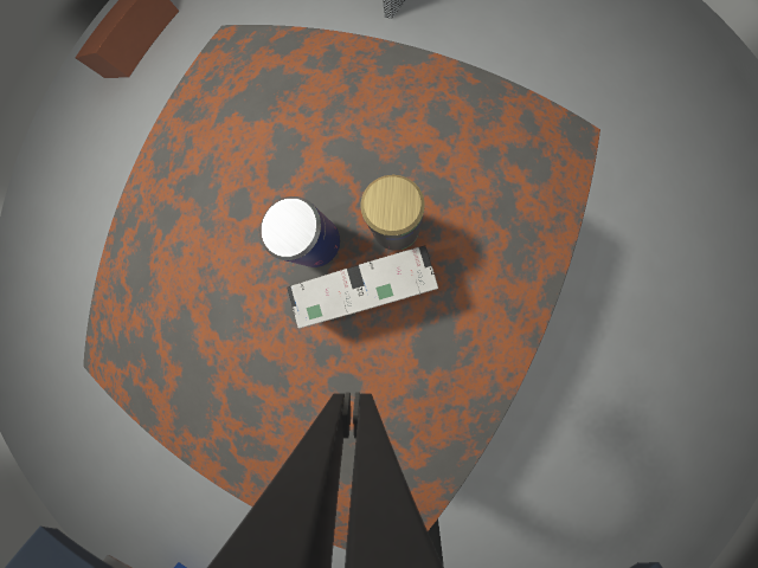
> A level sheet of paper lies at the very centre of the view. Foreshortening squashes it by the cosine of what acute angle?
5°
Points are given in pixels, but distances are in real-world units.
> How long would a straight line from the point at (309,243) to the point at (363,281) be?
7 centimeters
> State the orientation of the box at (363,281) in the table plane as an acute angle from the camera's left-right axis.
16°
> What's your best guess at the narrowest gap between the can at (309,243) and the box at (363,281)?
2 centimeters
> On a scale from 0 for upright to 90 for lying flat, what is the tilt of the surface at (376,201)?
90°
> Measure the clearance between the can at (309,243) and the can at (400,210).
5 centimeters
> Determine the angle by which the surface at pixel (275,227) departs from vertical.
90°
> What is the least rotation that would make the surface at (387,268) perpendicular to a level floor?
90°
